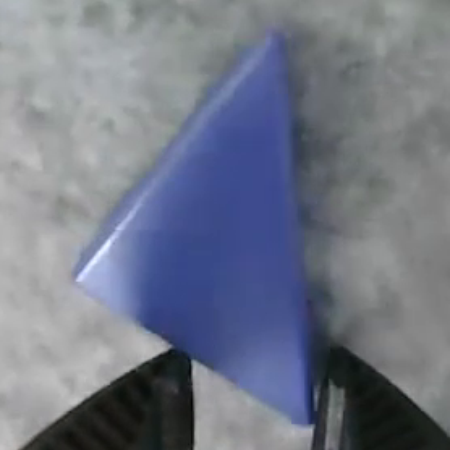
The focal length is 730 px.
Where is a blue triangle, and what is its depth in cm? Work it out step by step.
Location: (211, 258)
Opposite edges: (86, 248), (302, 229)
Size in pixels = √((302 - 86)² + (248 - 229)²) = 217 px
Physical size ≈ 3.3 cm
Depth = focal length × physical size / size in pixels = 730 × 3.3 / 217 = 11.1 cm
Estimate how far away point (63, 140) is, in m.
0.10
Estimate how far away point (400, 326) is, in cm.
12.0
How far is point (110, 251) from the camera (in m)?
0.11
